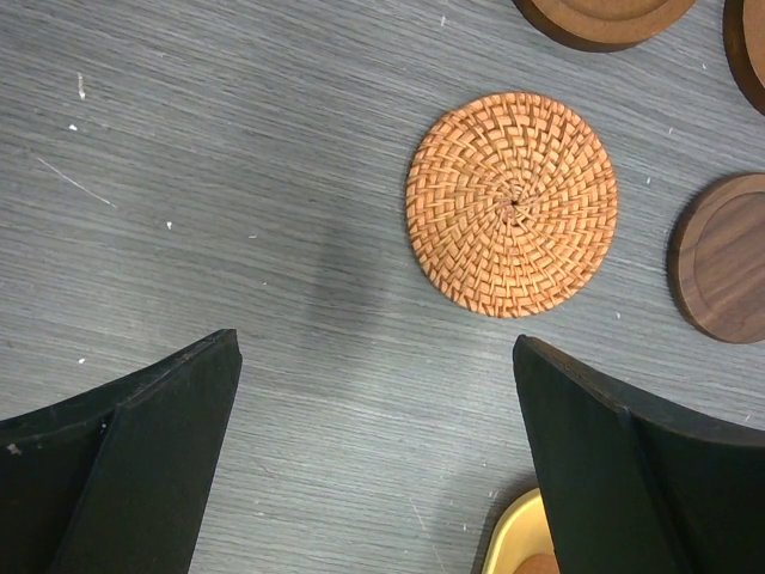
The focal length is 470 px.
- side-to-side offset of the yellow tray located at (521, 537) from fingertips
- 7.4 centimeters right
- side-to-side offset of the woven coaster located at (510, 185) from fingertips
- 6.3 centimeters right
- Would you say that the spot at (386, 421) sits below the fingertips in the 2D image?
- yes
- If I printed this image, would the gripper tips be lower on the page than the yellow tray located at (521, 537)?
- no
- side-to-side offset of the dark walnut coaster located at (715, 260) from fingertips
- 17.5 centimeters right
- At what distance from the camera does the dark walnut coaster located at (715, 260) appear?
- roughly 24.1 centimeters
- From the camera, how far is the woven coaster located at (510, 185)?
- roughly 22.2 centimeters
